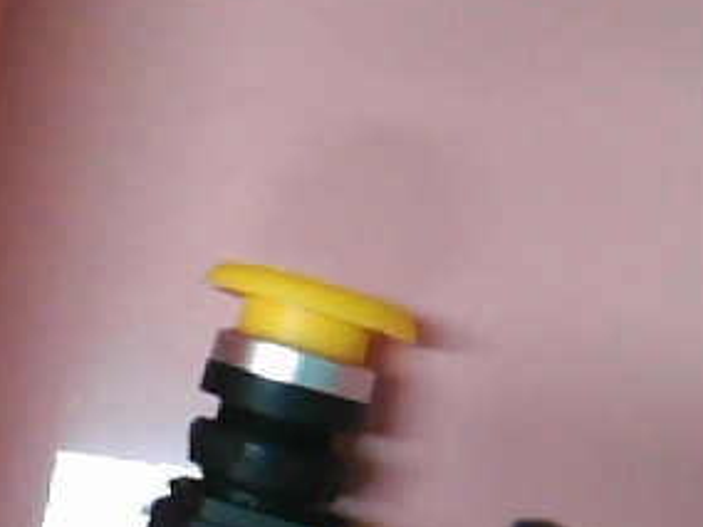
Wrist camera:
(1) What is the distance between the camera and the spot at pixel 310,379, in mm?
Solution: 200 mm
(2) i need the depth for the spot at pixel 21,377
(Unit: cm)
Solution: 23.0 cm
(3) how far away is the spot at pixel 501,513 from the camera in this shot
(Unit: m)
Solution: 0.225 m
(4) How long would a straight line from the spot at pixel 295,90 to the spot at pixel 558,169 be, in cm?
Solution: 5.2 cm
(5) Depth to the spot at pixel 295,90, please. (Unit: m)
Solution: 0.241 m
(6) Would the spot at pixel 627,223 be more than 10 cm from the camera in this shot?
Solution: Yes
